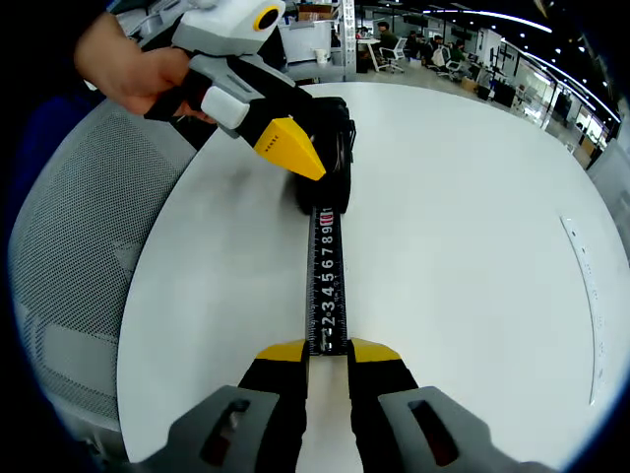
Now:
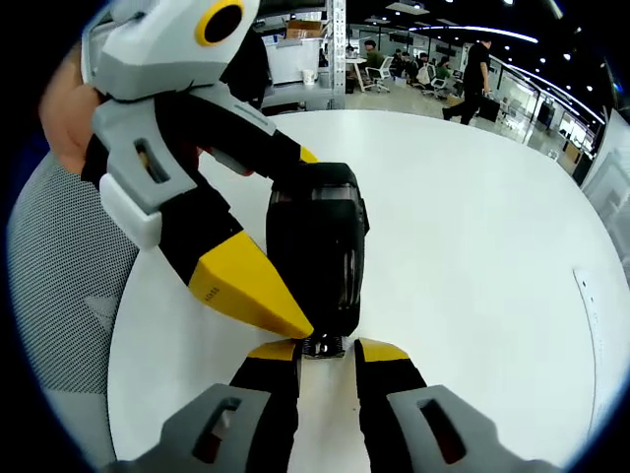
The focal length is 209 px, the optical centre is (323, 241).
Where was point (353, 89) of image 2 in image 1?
[368, 69]
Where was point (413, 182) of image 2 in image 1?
[405, 132]
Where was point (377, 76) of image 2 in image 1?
[391, 56]
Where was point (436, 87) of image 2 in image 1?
[451, 69]
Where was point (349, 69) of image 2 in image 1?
[363, 49]
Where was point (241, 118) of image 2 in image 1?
[273, 75]
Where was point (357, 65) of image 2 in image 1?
[371, 45]
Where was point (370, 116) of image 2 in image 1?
[375, 87]
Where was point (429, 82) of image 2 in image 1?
[444, 64]
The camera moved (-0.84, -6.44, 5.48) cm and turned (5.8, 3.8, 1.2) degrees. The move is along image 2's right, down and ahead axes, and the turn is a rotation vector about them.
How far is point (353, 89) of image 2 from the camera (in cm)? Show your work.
Match in image 1: (368, 69)
Lens distortion: too large to triangulate
Depth ≈ 349.2 cm
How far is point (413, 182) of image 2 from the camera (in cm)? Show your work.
Match in image 1: (405, 132)
Lens distortion: too large to triangulate
Depth ≈ 22.2 cm
